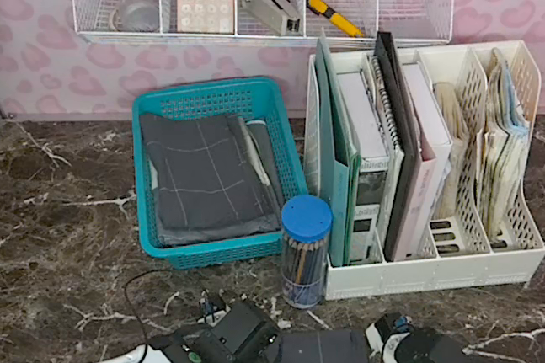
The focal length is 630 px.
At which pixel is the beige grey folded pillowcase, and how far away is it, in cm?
(258, 135), 115.6 cm
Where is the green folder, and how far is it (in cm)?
(344, 166), 75.0 cm
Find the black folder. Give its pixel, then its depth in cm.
(403, 115), 80.3 cm
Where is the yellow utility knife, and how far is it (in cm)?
(320, 7), 100.4 cm
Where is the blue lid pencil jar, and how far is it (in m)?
(307, 221), 0.827 m
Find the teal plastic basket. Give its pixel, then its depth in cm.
(169, 99), 114.0 cm
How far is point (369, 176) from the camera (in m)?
0.853
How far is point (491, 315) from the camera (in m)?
0.963
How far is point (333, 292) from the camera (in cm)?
97.2
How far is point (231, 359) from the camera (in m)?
0.679
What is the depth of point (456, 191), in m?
1.015
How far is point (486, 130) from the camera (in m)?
0.859
